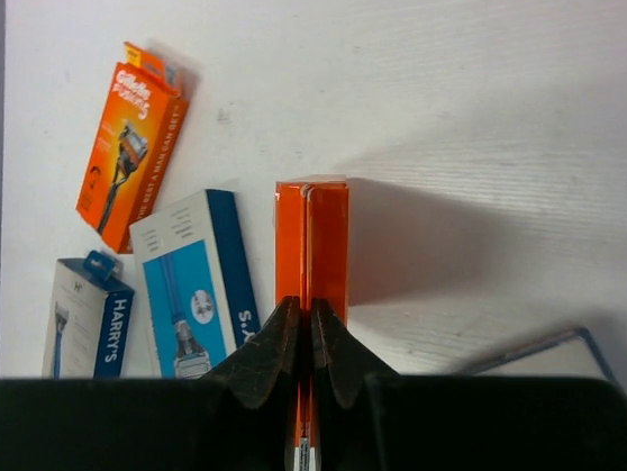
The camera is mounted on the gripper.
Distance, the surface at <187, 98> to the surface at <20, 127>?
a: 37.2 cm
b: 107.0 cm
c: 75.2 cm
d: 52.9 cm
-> a
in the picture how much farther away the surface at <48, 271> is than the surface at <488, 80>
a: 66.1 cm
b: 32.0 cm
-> b
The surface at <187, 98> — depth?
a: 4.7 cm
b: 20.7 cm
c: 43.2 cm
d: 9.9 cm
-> c
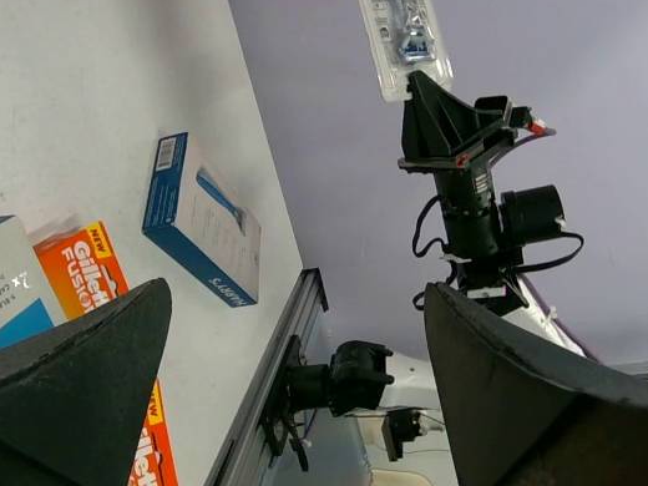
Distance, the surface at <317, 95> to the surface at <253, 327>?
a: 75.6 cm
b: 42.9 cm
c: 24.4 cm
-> b
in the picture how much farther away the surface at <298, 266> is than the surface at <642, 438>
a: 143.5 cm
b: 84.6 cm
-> b
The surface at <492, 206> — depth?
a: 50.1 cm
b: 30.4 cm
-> a
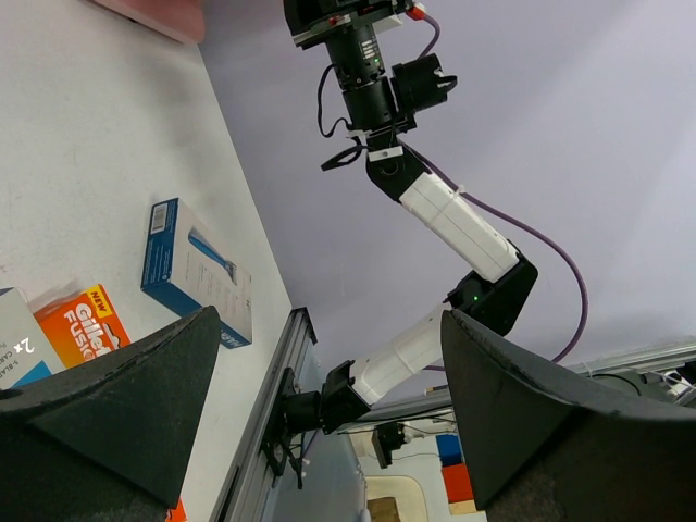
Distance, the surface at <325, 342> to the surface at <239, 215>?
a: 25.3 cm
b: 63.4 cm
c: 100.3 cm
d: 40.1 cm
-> d
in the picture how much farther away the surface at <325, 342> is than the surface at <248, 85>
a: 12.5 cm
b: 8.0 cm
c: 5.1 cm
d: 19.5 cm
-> d
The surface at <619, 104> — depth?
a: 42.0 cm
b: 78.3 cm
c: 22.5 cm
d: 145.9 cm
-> b
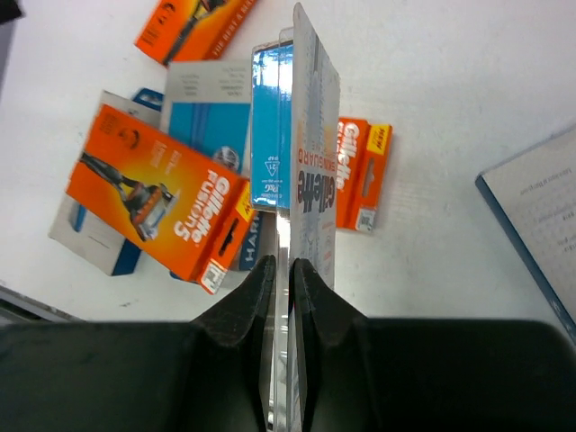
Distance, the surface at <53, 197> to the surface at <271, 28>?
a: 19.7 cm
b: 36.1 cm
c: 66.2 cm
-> b
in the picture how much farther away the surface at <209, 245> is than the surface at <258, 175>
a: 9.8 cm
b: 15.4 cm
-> b
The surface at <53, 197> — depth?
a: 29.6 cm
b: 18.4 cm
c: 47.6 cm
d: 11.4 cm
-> c
